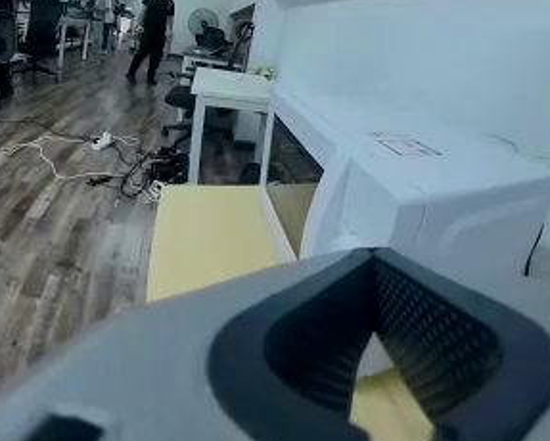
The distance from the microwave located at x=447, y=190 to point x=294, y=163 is 25.6 centimeters.
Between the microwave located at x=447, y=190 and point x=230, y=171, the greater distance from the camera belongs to point x=230, y=171.
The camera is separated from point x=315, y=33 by 134.9 centimeters.
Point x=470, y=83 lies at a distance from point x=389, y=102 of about 32.4 centimeters.
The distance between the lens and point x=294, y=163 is 43.1 centimeters.
